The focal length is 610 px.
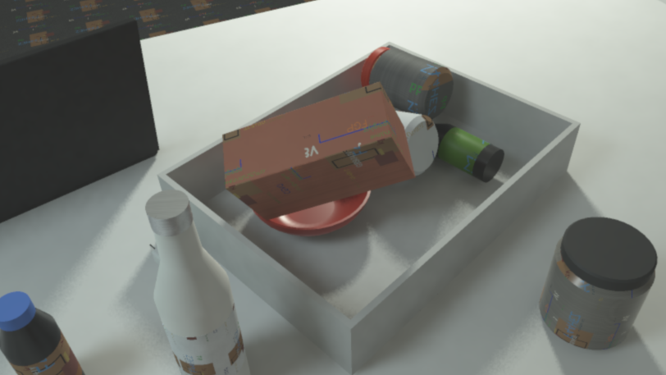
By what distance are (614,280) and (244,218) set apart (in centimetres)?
40.7

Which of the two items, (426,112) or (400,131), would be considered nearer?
(400,131)

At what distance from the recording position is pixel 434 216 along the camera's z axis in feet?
2.39

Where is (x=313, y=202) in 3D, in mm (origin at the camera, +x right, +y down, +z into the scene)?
(-20, 16, 651)

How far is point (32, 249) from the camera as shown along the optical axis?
0.71 meters

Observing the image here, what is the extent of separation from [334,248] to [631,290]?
0.30m

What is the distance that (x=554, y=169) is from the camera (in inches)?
29.26

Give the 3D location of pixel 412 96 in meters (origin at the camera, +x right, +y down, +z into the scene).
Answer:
(0.099, -0.114, 0.768)

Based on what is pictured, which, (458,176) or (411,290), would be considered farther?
(458,176)

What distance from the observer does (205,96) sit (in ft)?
3.08

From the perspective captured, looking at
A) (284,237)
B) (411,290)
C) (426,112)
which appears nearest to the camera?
(411,290)

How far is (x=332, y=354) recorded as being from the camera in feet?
1.93

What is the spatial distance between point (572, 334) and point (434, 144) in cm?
27.2

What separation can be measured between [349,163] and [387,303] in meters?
0.14

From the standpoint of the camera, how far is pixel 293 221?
0.72 m

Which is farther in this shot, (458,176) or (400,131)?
(458,176)

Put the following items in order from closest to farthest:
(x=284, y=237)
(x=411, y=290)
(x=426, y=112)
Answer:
1. (x=411, y=290)
2. (x=284, y=237)
3. (x=426, y=112)

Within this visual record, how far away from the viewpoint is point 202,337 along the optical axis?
0.48 metres

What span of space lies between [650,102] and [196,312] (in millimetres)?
735

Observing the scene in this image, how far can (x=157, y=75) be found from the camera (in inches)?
39.00

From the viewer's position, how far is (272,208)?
2.138 feet

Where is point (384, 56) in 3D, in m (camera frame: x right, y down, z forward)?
(0.067, -0.171, 0.802)

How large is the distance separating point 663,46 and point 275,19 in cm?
65.8
